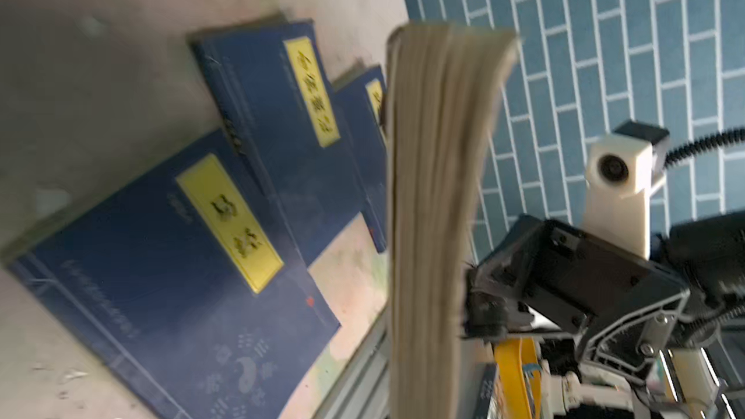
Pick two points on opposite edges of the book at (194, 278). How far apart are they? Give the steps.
True span ≈ 18.0 cm
Opposite edges: (110, 196), (299, 381)
Span in pixels = √((299 − 110)² + (381 − 196)²) = 264 px
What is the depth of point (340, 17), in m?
0.467
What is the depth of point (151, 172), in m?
0.226
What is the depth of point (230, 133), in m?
0.296
